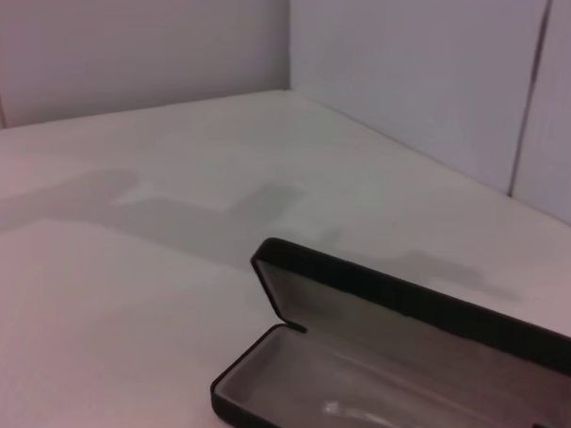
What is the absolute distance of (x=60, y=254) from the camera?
392mm

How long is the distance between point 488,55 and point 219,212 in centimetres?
25.4

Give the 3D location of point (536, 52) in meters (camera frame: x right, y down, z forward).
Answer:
(0.189, -0.122, 0.433)

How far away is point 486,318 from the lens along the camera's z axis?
226 mm

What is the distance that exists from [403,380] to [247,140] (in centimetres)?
34.5

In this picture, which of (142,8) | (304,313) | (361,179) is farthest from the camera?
(142,8)

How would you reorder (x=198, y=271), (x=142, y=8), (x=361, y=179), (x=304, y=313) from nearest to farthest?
(x=304, y=313) < (x=198, y=271) < (x=361, y=179) < (x=142, y=8)

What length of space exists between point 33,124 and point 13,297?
337mm

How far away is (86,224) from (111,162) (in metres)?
0.113

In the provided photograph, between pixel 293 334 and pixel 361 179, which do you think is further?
pixel 361 179

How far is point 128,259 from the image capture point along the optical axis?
1.275 ft

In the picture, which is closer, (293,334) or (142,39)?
(293,334)

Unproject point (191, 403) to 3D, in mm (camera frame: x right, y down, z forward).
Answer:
(-46, 93, 281)

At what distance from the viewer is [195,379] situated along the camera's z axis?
0.966 feet

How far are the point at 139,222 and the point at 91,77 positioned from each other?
0.919 feet

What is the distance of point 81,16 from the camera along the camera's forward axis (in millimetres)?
609

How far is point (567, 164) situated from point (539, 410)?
0.244 metres

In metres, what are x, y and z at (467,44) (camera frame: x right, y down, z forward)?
(0.153, -0.142, 0.483)

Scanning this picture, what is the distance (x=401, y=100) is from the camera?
563 millimetres

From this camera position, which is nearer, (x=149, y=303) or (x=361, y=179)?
(x=149, y=303)

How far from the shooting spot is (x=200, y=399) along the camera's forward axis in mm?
283

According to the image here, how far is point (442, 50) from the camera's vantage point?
19.92 inches

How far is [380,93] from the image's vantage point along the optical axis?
587 millimetres
